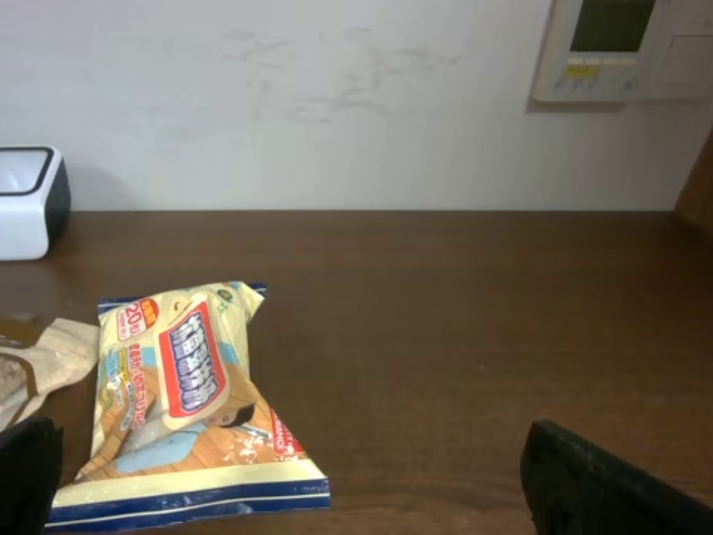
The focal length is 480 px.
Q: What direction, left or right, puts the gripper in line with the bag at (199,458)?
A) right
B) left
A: B)
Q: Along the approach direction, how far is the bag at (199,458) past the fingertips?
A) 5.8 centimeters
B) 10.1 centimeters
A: B)
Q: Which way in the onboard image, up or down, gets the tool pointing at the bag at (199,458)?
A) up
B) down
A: B)
